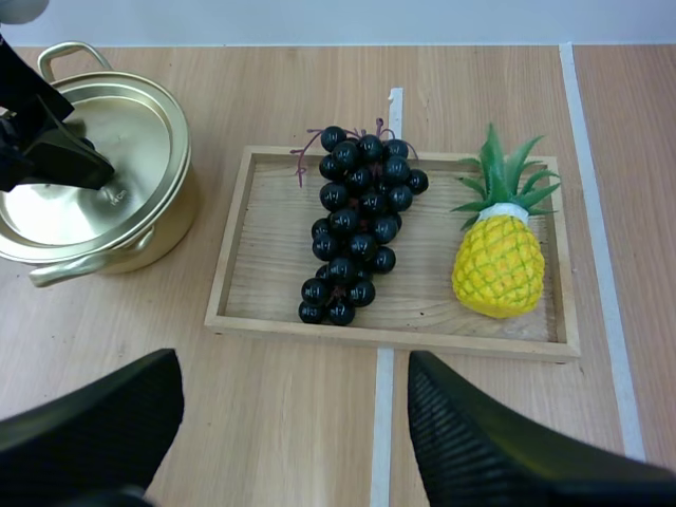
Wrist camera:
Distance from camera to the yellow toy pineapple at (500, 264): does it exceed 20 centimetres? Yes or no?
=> Yes.
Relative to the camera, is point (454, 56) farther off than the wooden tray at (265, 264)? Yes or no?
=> Yes.
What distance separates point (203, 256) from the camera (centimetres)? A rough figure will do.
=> 34 centimetres.
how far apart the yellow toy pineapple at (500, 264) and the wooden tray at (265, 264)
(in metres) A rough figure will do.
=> 0.18 metres.
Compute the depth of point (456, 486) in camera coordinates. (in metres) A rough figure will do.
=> 0.08 metres.
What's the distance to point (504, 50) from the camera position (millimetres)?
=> 402 millimetres.
